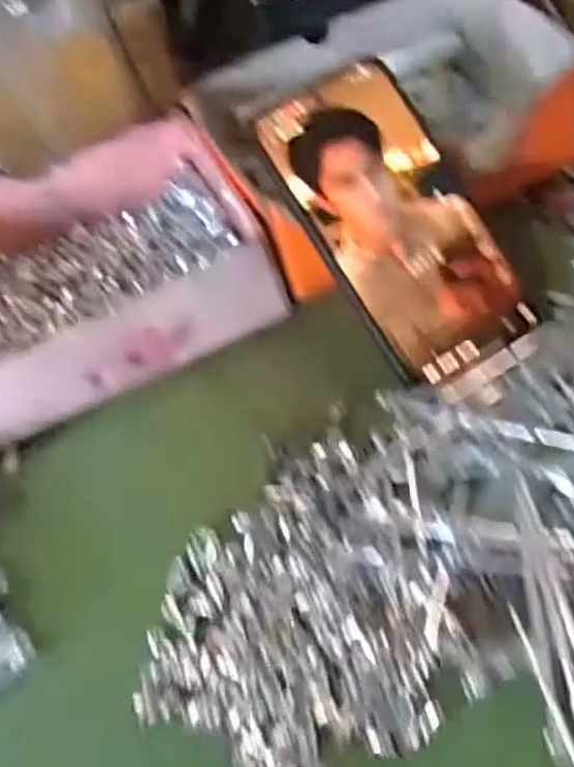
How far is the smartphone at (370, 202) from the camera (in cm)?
36.0
